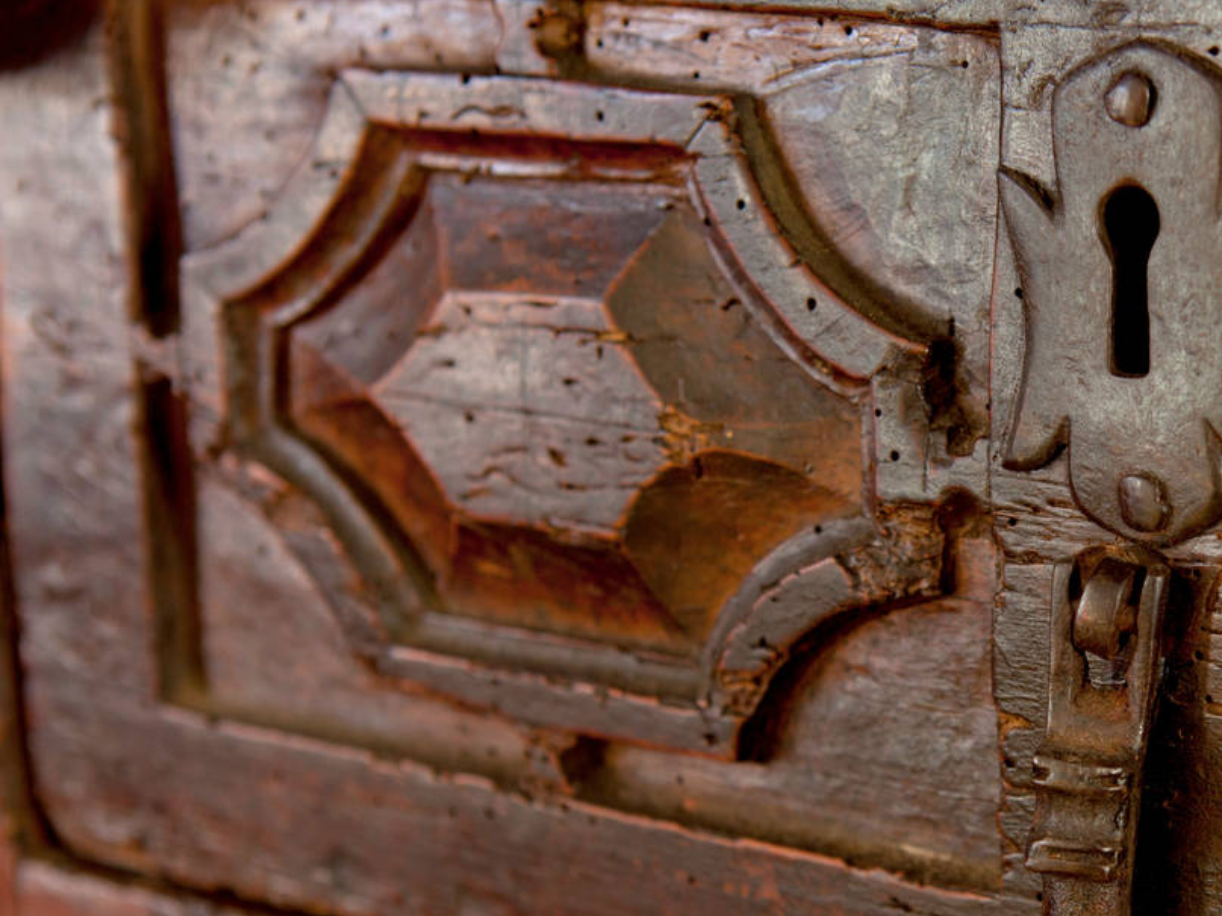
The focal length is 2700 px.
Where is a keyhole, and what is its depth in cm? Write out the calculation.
Location: (1130, 276)
Edge pixels: (1128, 183), (1130, 377)
Size in pixels = √((1130 - 1128)² + (377 - 183)²) = 194 px
Physical size ≈ 3.0 cm
Distance from the camera = focal length × physical size / size in pixels = 2700 × 3.0 / 194 = 41.8 cm
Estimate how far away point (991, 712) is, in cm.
44.1
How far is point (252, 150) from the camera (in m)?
0.488
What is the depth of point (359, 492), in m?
0.495
